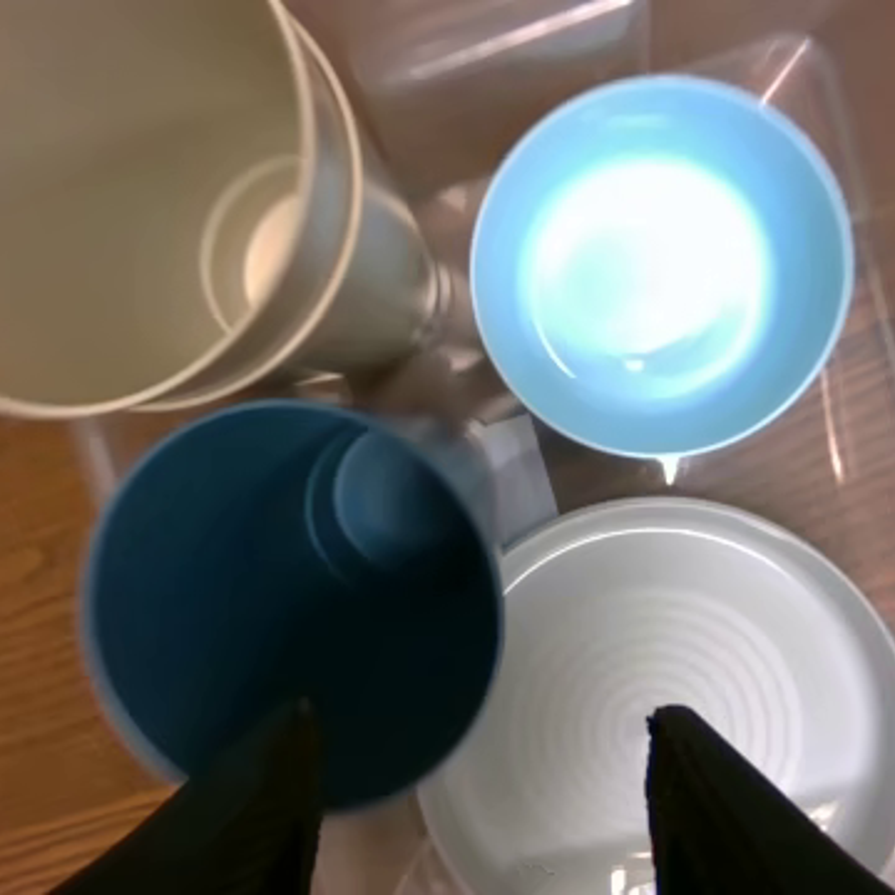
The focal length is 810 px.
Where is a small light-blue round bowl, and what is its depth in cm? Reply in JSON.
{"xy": [662, 247], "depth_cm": 28.8}
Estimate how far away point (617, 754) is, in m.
0.33
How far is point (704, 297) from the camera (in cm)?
28.7
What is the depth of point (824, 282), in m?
0.26
